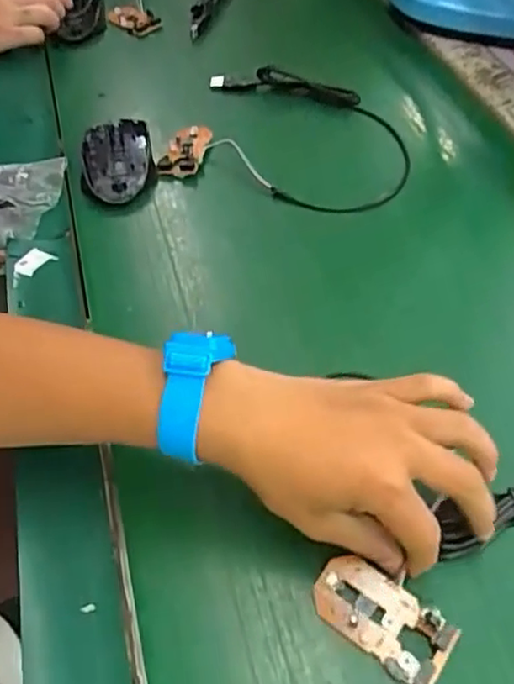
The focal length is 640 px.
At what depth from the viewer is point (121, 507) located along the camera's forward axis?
0.387 metres

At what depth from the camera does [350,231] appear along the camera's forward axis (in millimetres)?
550

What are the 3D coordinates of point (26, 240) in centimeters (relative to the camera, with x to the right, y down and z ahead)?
(-18.4, -8.1, 49.8)

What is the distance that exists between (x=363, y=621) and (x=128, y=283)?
285 millimetres

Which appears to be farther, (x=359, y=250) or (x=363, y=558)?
(x=359, y=250)

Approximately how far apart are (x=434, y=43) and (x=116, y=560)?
62.6 centimetres

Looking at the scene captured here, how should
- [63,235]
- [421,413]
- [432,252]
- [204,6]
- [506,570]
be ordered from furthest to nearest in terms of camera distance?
[204,6]
[432,252]
[63,235]
[506,570]
[421,413]

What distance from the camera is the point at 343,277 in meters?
0.580

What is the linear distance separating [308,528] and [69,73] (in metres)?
0.622

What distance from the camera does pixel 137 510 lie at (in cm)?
38.6

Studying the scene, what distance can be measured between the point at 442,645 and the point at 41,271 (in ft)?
1.188

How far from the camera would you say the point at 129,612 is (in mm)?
343

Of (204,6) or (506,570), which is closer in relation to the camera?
(506,570)

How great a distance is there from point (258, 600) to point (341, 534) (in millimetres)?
57

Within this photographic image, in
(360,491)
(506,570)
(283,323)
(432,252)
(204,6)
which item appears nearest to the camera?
(360,491)

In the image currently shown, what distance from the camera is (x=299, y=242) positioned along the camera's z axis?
56.3 cm

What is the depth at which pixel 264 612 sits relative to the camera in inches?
13.43

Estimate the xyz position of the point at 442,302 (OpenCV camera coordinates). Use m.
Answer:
(0.162, -0.036, 0.576)

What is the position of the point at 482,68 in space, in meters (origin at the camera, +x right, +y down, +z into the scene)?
(0.230, -0.282, 0.659)

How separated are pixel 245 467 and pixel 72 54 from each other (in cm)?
59.0

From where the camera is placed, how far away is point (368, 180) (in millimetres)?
677

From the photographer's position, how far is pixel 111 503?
0.380 metres
